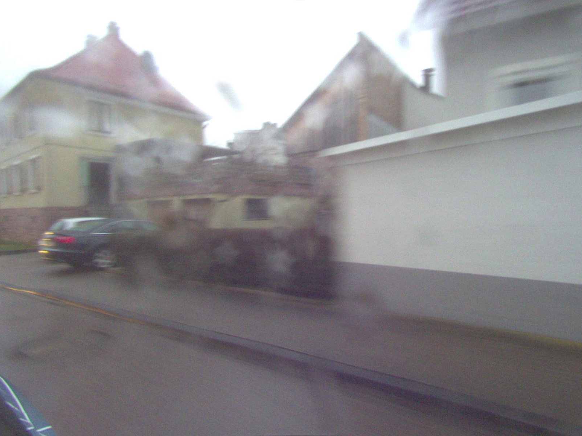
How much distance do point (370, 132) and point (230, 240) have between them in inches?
131

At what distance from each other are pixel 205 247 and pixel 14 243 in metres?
16.0

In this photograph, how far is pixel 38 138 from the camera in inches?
687

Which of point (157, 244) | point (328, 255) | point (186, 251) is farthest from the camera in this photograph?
point (157, 244)

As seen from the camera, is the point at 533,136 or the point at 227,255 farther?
the point at 227,255

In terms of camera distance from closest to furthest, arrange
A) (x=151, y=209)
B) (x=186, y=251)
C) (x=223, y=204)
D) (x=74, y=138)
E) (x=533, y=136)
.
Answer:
(x=533, y=136) → (x=186, y=251) → (x=223, y=204) → (x=151, y=209) → (x=74, y=138)

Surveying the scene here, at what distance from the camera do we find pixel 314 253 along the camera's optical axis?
557 cm

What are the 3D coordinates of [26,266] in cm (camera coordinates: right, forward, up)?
(-789, 1108, -142)

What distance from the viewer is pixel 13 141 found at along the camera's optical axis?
20.4m

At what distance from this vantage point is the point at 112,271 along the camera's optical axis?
911 centimetres

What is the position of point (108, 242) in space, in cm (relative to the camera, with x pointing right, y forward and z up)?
(-511, 1035, -66)

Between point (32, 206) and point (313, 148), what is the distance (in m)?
15.1

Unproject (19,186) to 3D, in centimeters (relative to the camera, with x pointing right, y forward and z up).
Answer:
(-1432, 1962, 160)

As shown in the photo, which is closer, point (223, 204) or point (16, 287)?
point (16, 287)

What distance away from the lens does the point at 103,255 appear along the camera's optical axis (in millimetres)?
10124

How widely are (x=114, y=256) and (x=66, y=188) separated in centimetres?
927

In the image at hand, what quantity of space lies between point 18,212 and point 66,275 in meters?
14.6

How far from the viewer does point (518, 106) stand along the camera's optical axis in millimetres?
3750

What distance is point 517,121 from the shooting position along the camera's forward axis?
3.81 metres

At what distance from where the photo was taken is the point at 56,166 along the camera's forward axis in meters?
17.1

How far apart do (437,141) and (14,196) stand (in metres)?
23.7

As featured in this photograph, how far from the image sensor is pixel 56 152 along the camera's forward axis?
17141 millimetres

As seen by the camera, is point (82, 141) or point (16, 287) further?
point (82, 141)
